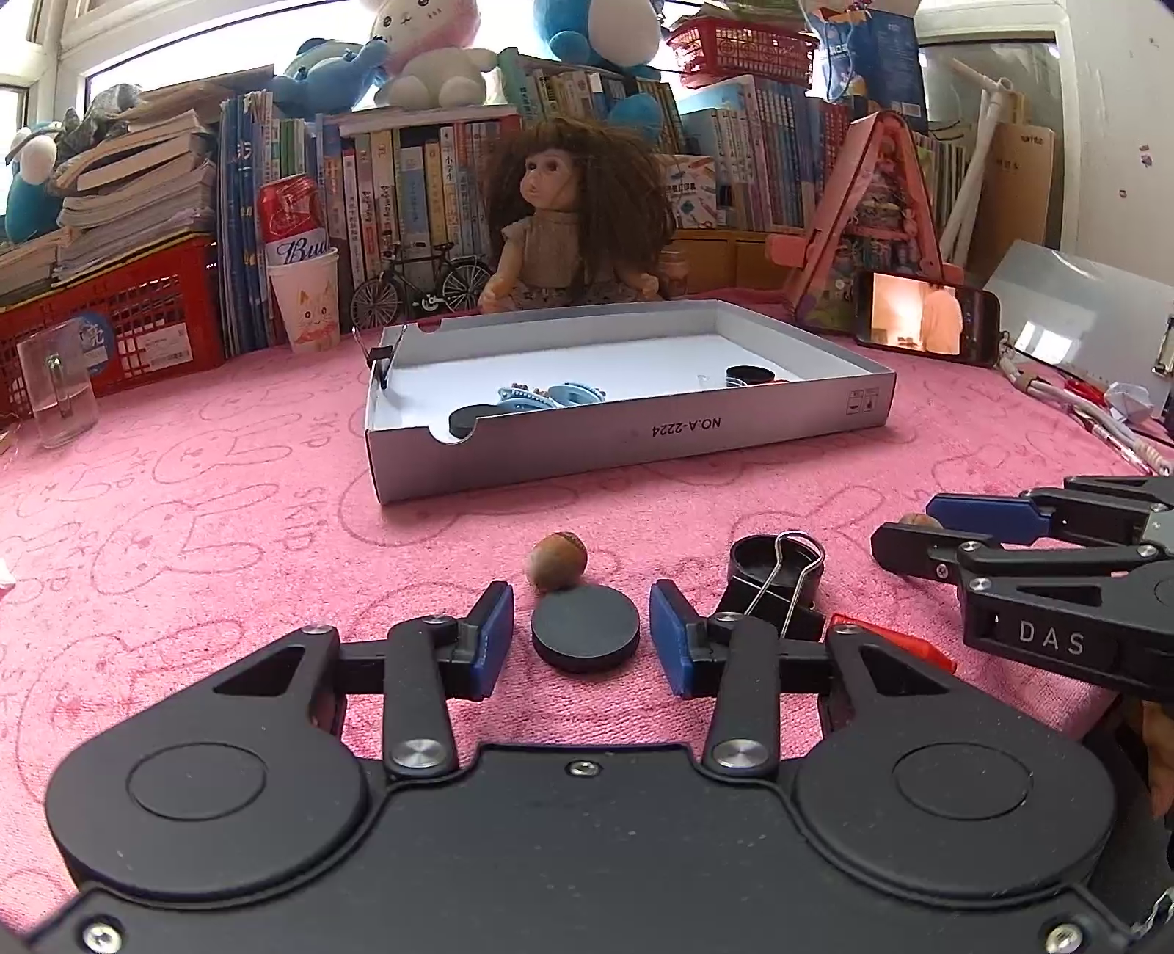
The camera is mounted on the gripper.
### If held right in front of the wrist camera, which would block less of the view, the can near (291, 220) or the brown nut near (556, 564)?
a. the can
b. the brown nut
b.

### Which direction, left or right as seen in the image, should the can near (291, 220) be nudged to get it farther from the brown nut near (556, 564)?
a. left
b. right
a.

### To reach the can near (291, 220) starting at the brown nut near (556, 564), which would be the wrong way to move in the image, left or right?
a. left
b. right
b.

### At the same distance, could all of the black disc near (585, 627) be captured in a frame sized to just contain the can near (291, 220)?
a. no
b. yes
b.

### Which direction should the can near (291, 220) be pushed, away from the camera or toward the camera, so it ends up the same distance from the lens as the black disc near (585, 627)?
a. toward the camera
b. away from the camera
a.

